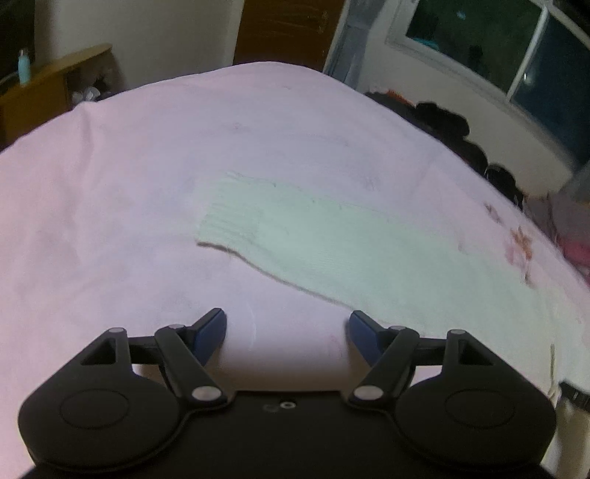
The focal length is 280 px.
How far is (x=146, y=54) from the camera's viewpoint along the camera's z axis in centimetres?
134.0

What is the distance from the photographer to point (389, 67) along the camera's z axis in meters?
1.42

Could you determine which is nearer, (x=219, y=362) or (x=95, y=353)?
(x=95, y=353)

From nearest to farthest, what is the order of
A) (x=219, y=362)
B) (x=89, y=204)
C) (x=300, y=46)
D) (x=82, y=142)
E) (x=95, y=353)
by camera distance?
(x=95, y=353)
(x=219, y=362)
(x=89, y=204)
(x=82, y=142)
(x=300, y=46)

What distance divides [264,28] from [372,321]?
229.9 centimetres

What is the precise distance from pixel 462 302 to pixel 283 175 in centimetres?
19.5

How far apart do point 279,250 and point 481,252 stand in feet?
0.77

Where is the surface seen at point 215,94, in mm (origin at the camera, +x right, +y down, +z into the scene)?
(-95, -199, 304)

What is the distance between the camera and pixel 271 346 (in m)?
0.14

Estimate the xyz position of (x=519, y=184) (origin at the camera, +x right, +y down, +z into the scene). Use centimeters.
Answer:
(157.5, -43.8, 134.1)

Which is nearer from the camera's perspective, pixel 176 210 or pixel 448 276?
pixel 176 210

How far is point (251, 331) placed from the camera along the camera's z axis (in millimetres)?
146

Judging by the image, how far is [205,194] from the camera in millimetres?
200

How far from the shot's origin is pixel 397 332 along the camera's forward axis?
0.10 metres

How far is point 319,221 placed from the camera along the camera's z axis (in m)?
0.21

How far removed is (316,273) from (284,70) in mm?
432

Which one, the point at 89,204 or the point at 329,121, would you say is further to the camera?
the point at 329,121

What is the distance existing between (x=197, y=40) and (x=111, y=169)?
215.8 cm

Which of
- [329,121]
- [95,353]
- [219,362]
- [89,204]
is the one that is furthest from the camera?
[329,121]

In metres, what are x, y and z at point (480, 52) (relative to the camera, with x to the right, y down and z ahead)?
(1.208, -1.240, 1.057)

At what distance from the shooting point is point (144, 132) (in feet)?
0.74

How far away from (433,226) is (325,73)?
171.5 cm

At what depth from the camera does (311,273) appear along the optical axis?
181 millimetres
